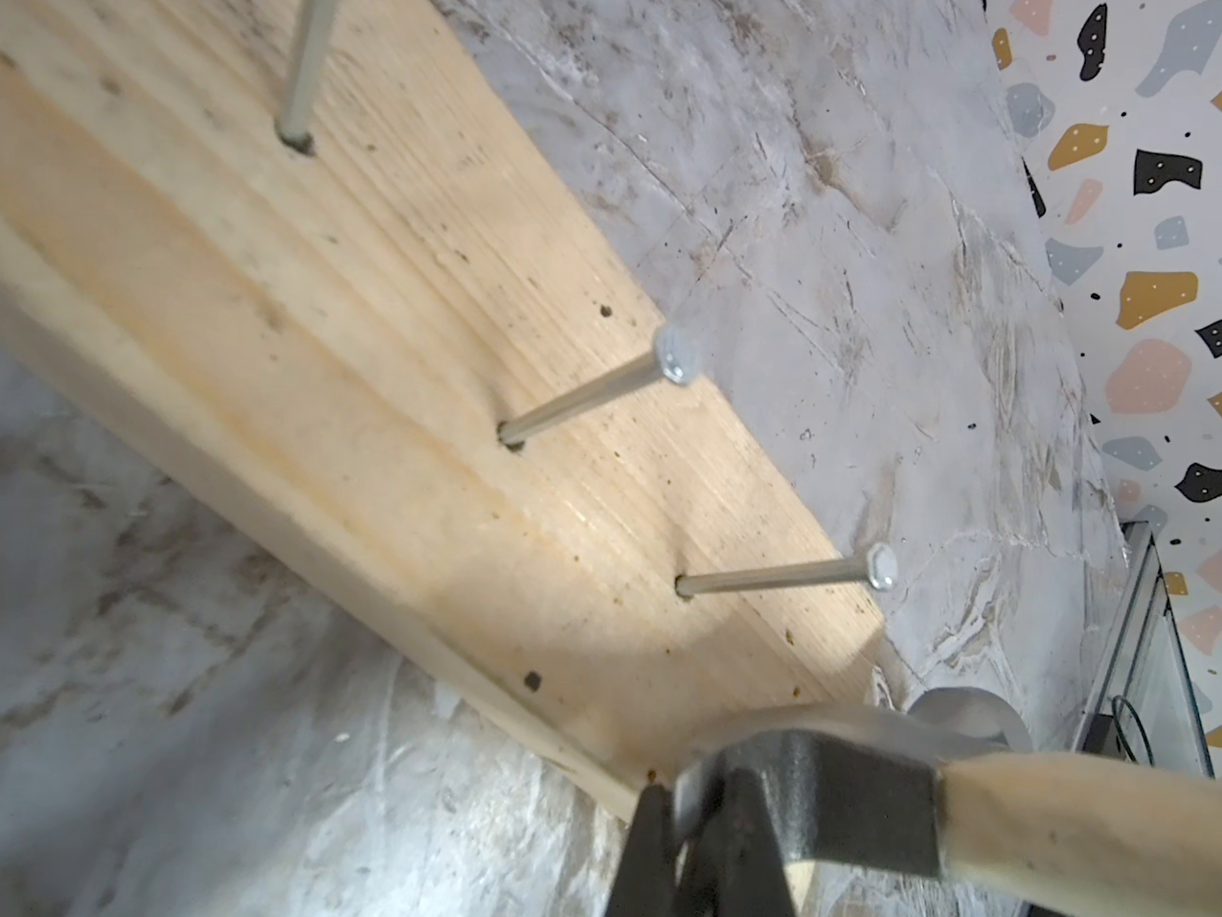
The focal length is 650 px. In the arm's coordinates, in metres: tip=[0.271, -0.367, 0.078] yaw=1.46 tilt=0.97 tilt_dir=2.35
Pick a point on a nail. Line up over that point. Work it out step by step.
Nail: pixel (671, 362)
Where the gripper would land: (471, 752)
Error right in the image ≈ -0.022 m, after correcting for the viewing angle (in raw pixels, the point is right of the landing spot)
Error up in the image ≈ 0.054 m
Image right, in the arm's axes = (cos(yaw), sin(yaw)) = (cos(1.46), sin(1.46)) = (0.111, 0.994)
Image up, in the arm's axes = (-sin(yaw), cos(yaw)) = (-0.994, 0.111)
Move = error right × image right + error up × image up = -0.022 × (0.111, 0.994) + 0.054 × (-0.994, 0.111) = (-0.056, -0.016) m
New position = tip + move = (0.271, -0.367) + (-0.056, -0.016) = (0.215, -0.383) m
Length of the move = √((-0.056)² + (-0.016)²) = 0.058 m
Lined up before the move (within 0.02 m)? 0.058 ≥ 0.02, so no
